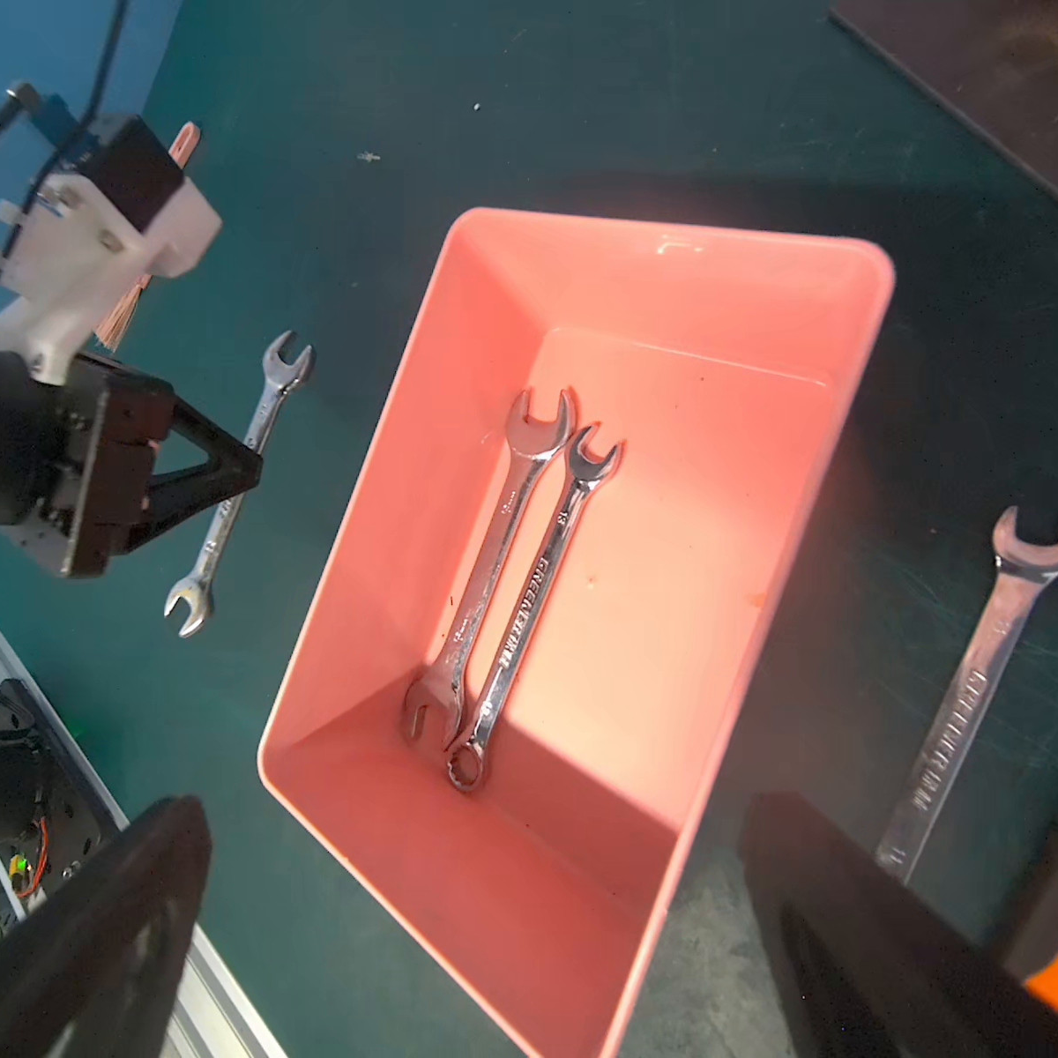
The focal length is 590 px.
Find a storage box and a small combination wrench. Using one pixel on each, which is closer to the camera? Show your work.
Storage box: pixel (704, 332), depth: about 24.7 cm
Small combination wrench: pixel (533, 438), depth: about 29.4 cm
Comparison: 24.7 < 29.4
Answer: storage box
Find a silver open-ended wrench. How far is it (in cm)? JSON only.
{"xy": [1027, 563], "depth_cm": 19.6}
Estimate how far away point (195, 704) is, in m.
0.391
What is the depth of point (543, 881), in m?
0.239
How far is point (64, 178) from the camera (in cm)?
18.9
